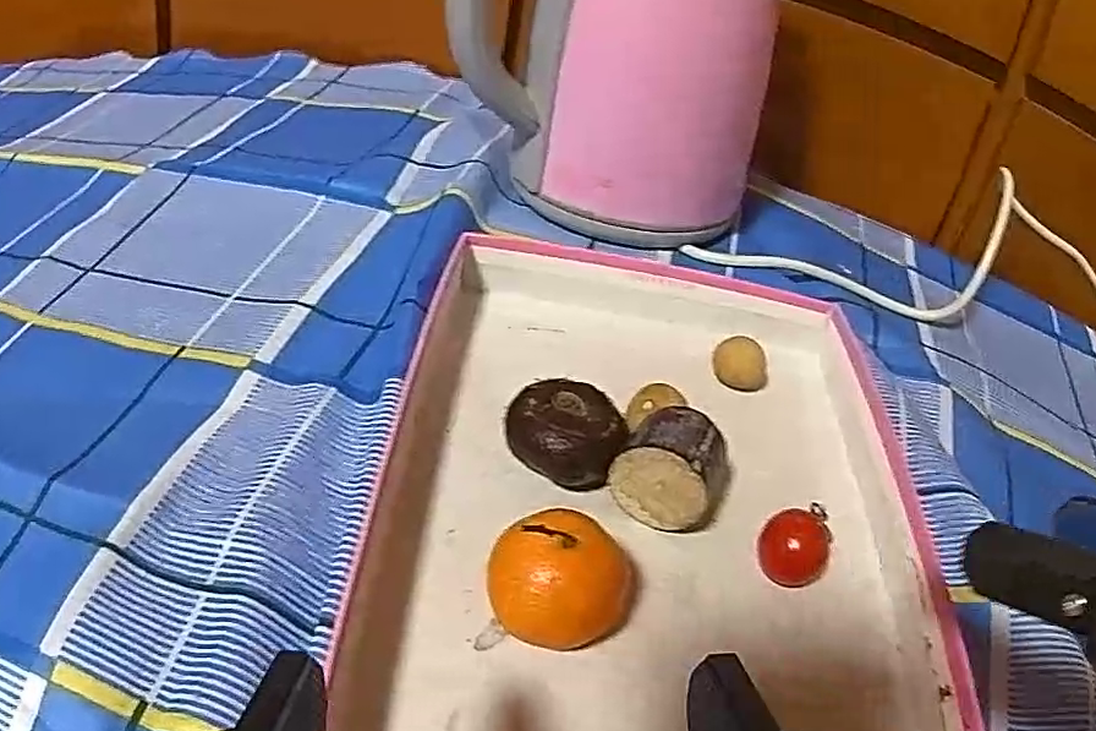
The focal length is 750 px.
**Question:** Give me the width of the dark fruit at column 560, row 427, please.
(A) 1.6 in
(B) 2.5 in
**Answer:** A

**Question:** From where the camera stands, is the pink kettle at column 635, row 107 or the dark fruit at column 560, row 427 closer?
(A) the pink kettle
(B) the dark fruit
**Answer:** B

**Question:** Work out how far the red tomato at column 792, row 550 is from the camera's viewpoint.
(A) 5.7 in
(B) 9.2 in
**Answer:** B

